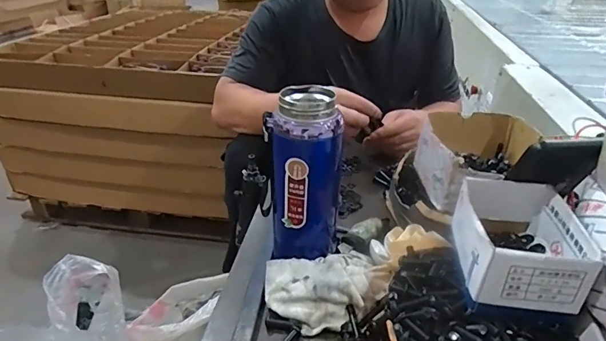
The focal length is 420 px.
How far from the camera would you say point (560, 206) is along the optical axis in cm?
39.5

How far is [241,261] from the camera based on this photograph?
1.785 ft

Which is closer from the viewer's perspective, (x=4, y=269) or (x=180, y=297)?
(x=180, y=297)

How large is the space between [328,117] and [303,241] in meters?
0.170

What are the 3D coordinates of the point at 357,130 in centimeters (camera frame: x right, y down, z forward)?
(9.5, -6.9, 73.0)

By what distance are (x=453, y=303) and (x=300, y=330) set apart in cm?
16.2

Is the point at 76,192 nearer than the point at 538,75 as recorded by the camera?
No

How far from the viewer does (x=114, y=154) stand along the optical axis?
147.3 centimetres

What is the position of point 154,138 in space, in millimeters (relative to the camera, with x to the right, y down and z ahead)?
(-512, -111, 1445)

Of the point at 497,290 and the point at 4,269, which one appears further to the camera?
the point at 4,269

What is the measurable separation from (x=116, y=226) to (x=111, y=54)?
2.125ft

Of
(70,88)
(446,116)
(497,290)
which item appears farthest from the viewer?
(70,88)

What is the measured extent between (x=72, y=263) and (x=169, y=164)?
518 millimetres

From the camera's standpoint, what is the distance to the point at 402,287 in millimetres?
401

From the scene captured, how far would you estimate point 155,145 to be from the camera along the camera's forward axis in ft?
4.801

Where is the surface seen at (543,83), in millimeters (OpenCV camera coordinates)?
(589, -212, 1024)

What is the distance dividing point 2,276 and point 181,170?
73.1cm

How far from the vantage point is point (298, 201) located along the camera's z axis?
0.466 m

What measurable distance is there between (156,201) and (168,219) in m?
0.090

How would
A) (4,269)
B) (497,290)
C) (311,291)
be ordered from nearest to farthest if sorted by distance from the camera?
(497,290) < (311,291) < (4,269)

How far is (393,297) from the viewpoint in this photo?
396mm

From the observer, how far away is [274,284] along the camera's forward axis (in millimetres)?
474

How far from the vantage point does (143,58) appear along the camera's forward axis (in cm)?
145.1
